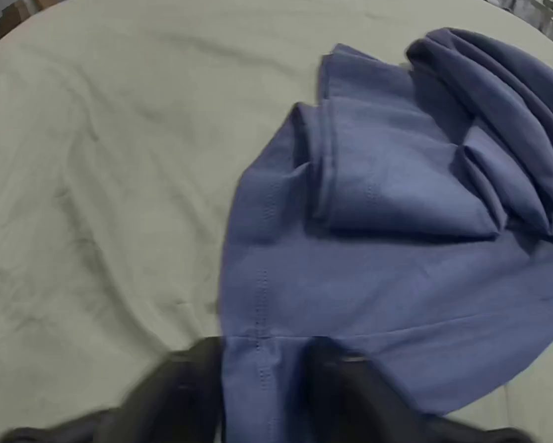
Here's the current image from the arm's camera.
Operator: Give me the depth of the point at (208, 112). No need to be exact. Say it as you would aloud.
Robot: Eighteen centimetres.
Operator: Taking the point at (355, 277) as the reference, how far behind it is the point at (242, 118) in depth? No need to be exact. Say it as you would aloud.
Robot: Three centimetres.
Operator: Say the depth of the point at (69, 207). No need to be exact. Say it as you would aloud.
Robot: Fourteen centimetres.
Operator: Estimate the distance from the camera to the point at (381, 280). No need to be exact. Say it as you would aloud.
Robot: Fifteen centimetres.
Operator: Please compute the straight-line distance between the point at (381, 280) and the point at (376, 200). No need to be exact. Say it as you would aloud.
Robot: Four centimetres.
